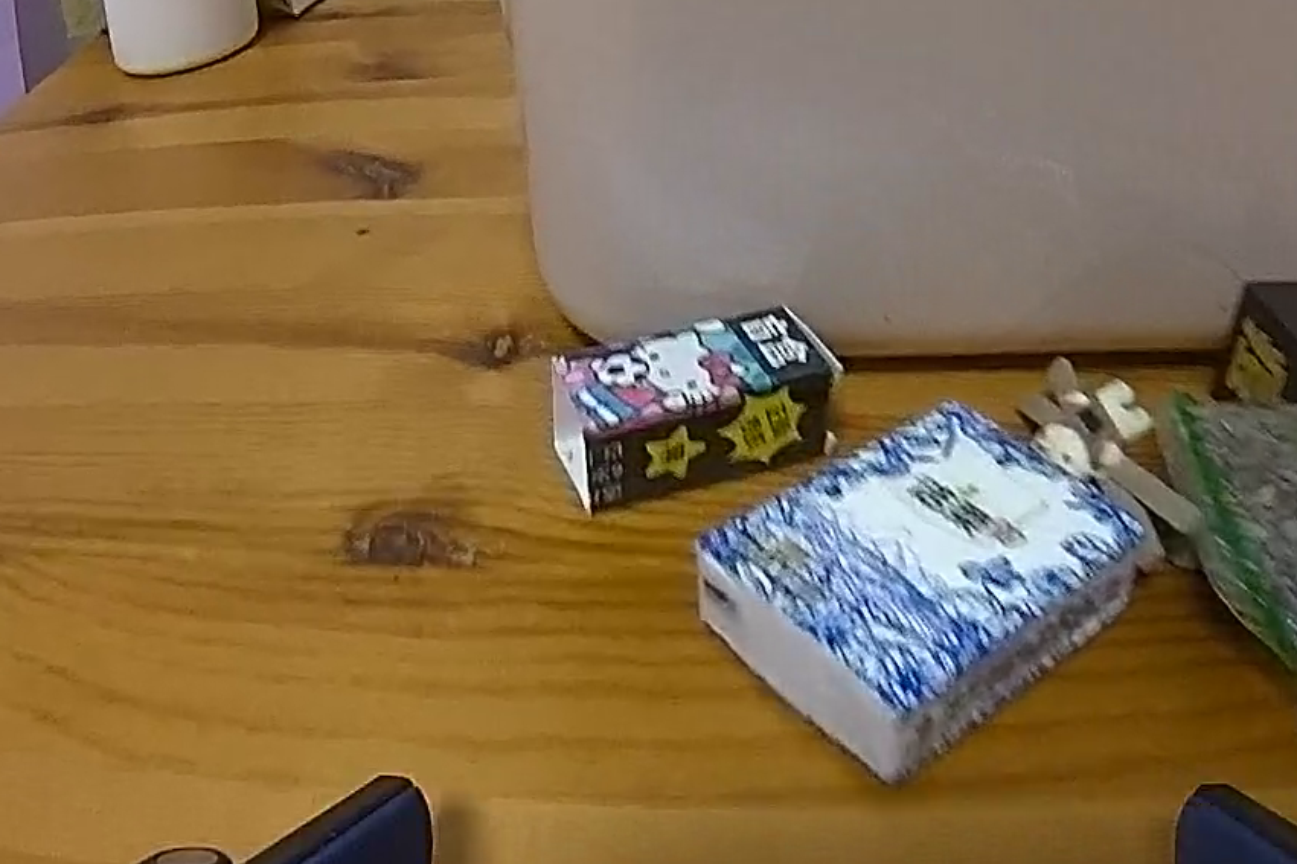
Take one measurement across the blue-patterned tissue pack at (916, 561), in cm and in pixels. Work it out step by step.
True size ~ 4.9 cm
Opposite edges: (838, 459), (1016, 692)
Size in pixels = sqrt((1016 - 838)**2 + (692 - 459)**2) = 293 px
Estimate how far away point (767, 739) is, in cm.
17.7
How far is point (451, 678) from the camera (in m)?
0.18
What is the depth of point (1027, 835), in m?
0.17
